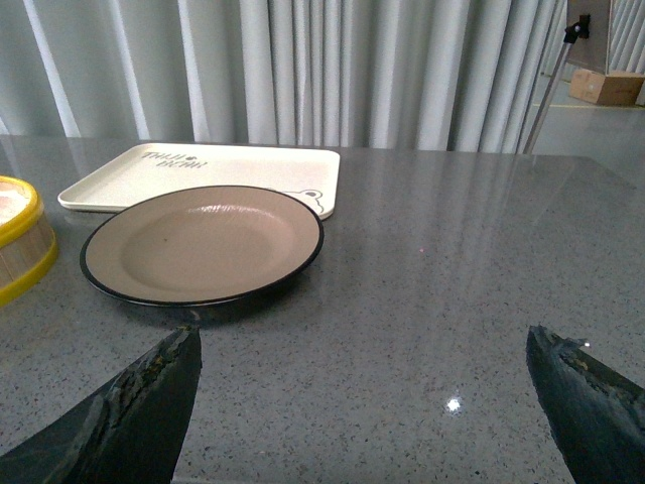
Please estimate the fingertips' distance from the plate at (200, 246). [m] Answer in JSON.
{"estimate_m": 0.347}
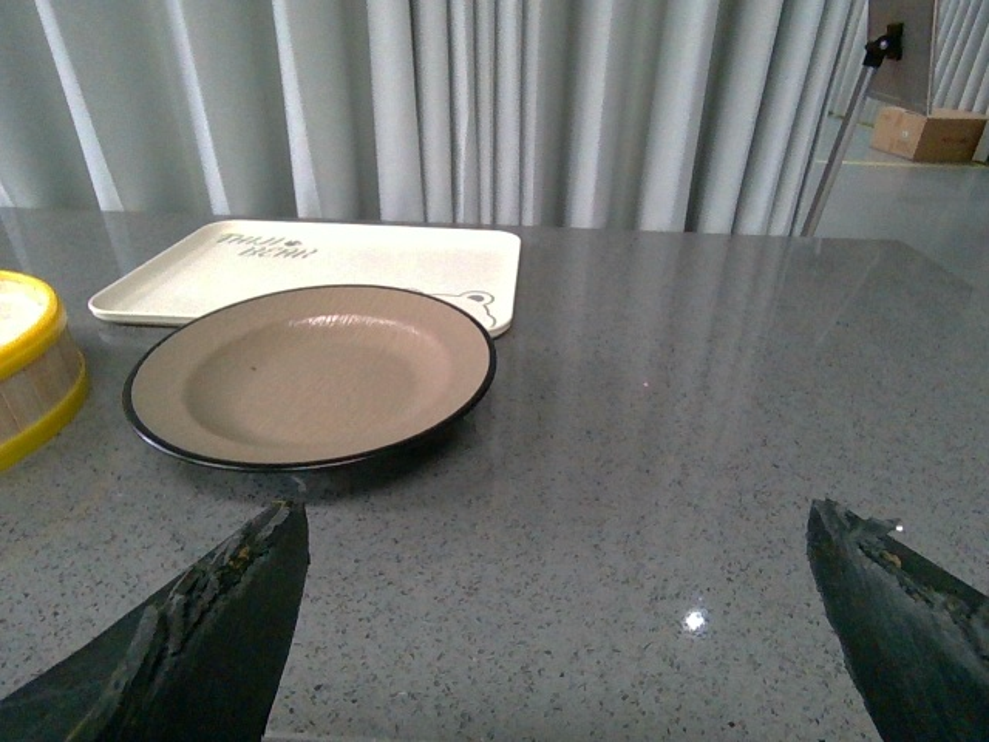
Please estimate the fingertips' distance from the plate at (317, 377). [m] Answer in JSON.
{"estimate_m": 0.345}
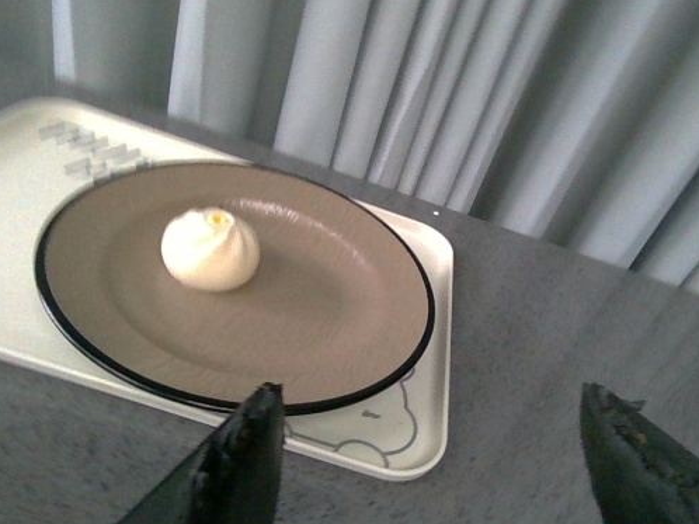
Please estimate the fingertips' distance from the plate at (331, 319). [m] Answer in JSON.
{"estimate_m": 0.262}
